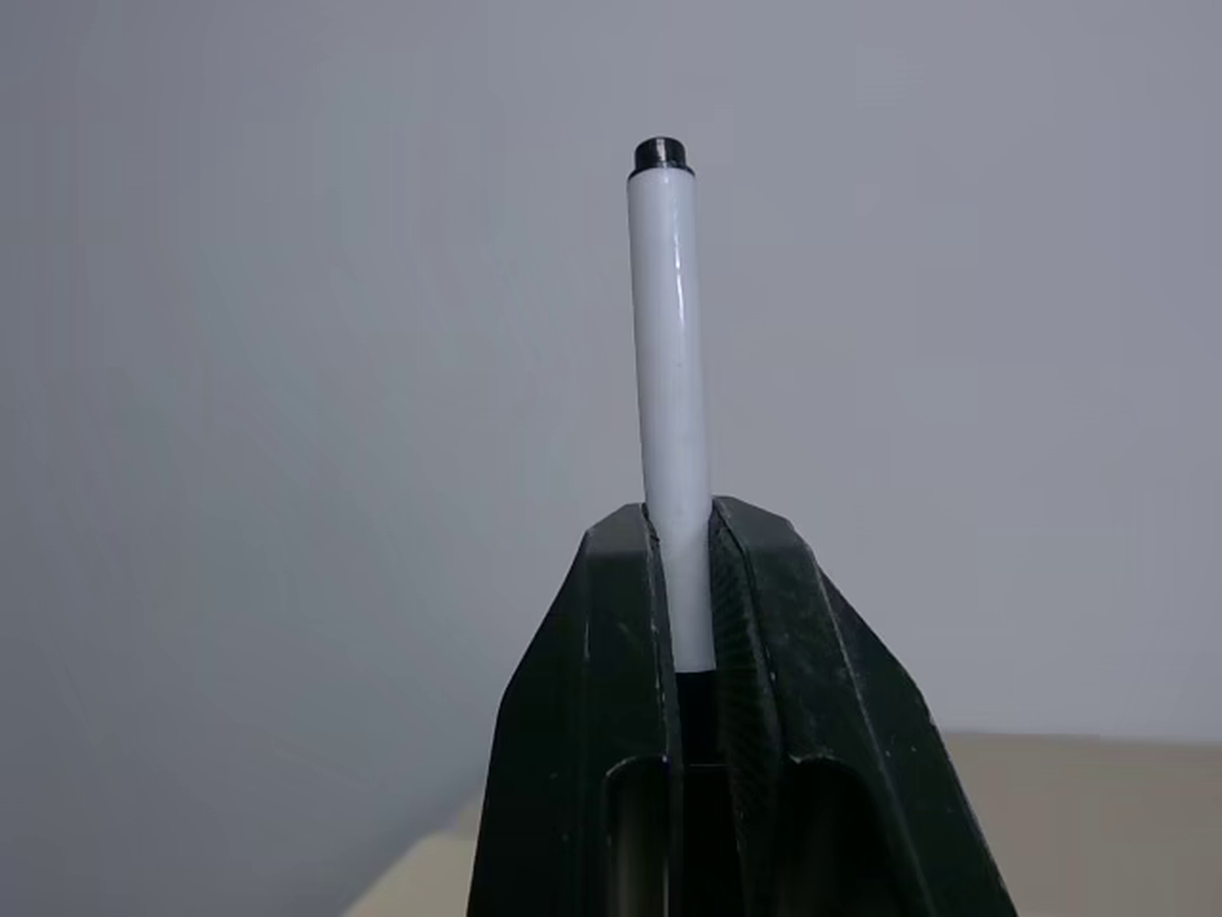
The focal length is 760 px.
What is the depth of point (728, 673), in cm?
7.2
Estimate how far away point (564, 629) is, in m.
0.069
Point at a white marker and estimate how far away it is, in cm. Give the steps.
Location: (669, 373)
Endpoints: (658, 138), (686, 670)
Apparent size = √((686 − 658)² + (670 − 138)²) = 533 px
Actual size ≈ 6.6 cm
Distance = focal length × actual size / apparent size = 760 × 6.6 / 533 = 9.4 cm
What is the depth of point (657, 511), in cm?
9.1
